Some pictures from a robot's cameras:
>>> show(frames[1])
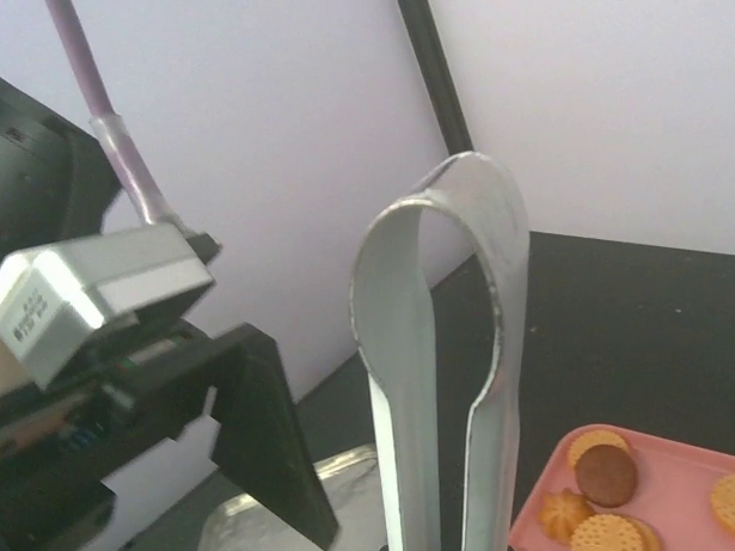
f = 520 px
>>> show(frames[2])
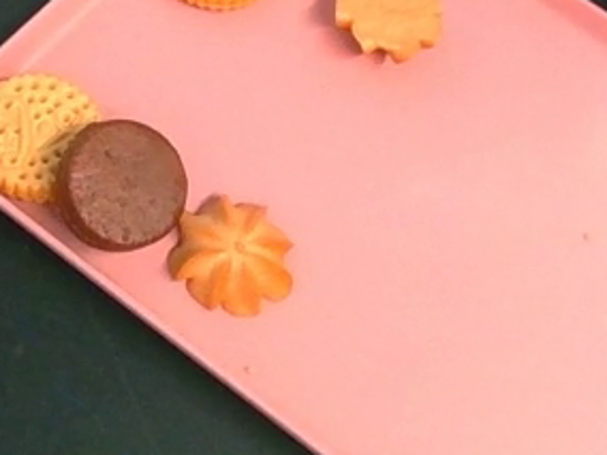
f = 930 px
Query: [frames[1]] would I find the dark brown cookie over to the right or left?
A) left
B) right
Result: B)
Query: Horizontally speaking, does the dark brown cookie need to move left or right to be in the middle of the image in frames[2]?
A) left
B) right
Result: B)
